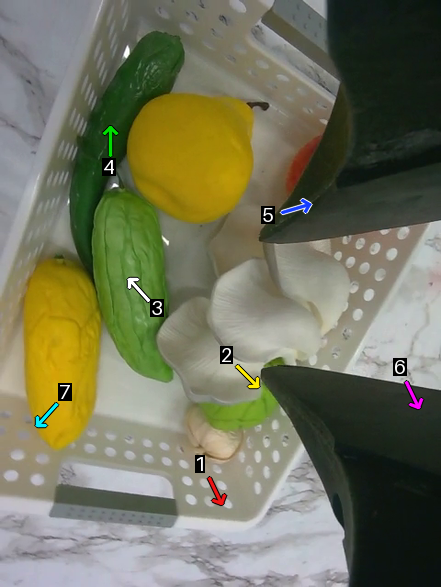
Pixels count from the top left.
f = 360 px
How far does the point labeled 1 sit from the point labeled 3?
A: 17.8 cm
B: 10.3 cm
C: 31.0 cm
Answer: A: 17.8 cm
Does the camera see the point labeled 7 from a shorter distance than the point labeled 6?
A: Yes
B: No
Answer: B: No
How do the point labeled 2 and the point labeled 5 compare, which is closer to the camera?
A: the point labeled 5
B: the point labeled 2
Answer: A: the point labeled 5
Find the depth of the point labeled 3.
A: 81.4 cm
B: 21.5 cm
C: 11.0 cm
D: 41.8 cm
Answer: B: 21.5 cm
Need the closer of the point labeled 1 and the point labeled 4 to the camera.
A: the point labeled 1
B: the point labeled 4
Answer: B: the point labeled 4
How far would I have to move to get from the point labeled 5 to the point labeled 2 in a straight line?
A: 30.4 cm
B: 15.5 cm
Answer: B: 15.5 cm
